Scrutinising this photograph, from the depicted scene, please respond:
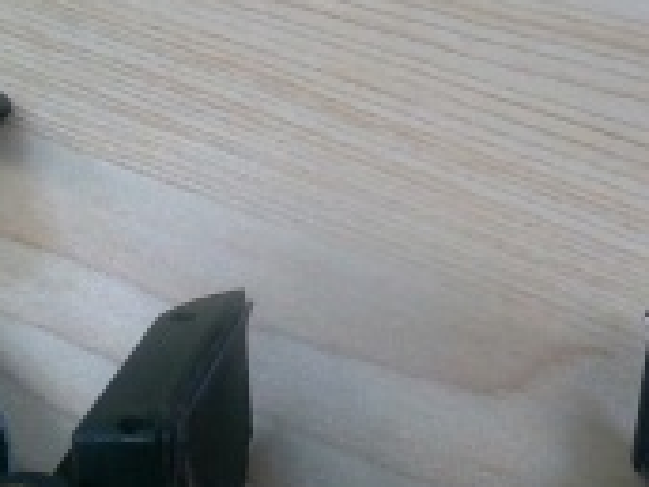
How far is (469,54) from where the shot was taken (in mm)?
151

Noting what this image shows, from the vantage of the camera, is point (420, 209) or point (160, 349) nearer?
point (160, 349)

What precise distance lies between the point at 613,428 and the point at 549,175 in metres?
0.044

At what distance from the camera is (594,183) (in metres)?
0.133

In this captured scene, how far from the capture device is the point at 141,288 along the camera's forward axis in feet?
0.406

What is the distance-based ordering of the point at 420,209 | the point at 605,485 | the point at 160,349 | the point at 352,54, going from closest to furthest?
the point at 160,349 < the point at 605,485 < the point at 420,209 < the point at 352,54

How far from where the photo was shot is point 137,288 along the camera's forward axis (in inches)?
4.88

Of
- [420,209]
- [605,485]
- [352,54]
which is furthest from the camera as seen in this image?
[352,54]

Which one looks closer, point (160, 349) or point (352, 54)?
point (160, 349)

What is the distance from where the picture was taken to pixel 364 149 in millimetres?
138

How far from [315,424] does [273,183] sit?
43 millimetres

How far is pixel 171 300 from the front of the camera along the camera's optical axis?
122 mm

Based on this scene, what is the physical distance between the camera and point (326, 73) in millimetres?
149

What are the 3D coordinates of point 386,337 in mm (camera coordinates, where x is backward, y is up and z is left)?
(-118, -14, -9)

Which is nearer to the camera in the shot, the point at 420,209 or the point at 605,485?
the point at 605,485

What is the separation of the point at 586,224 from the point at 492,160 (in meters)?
0.019

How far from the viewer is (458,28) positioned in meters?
0.154

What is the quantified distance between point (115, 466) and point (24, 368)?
5.8 centimetres

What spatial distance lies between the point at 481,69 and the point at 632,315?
54 millimetres

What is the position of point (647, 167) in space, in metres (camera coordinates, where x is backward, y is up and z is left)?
(-0.134, 0.012, -0.053)

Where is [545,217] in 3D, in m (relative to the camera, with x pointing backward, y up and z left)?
(-0.129, 0.004, -0.035)

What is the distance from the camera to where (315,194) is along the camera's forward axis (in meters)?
0.133
